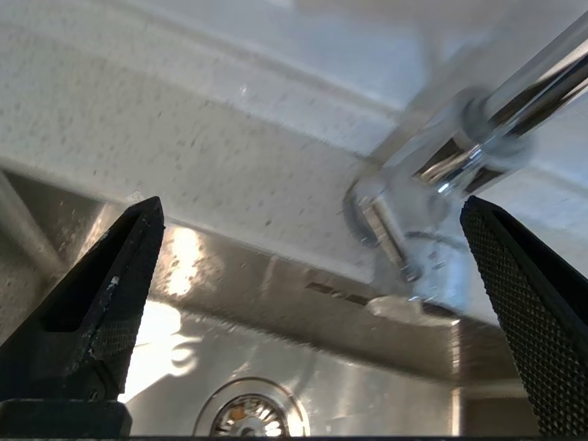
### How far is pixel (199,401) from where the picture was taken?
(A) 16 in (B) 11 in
A

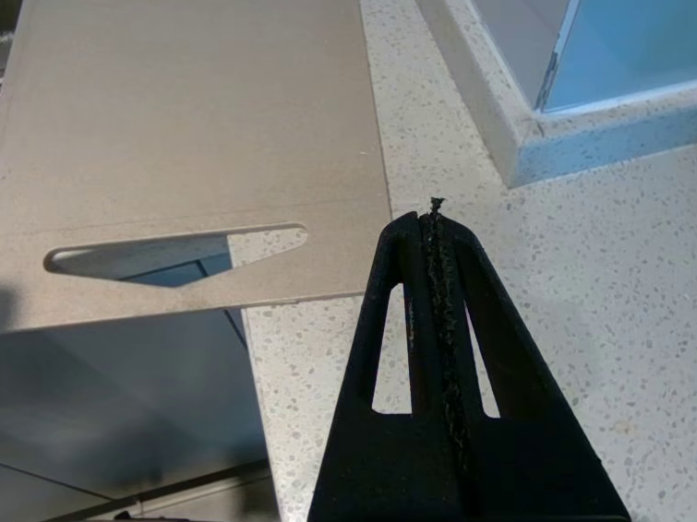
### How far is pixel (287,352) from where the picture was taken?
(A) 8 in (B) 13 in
B

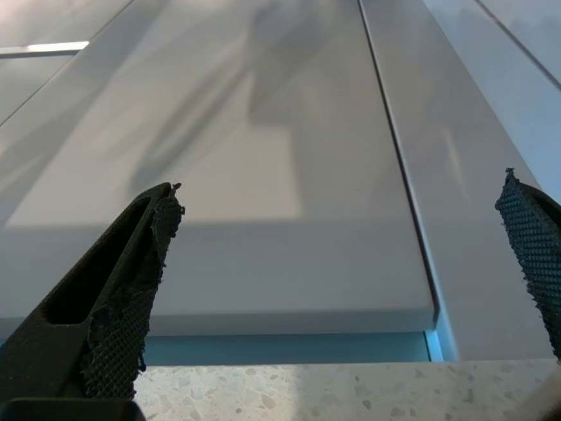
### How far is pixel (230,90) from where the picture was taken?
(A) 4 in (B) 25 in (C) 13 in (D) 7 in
C

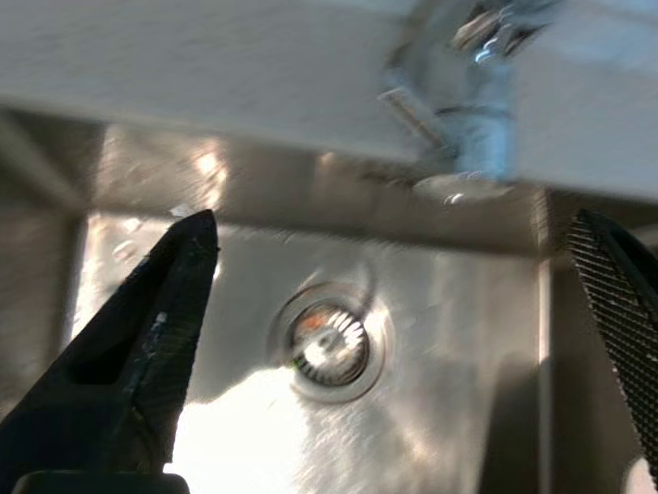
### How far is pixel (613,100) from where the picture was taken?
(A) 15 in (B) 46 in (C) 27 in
A

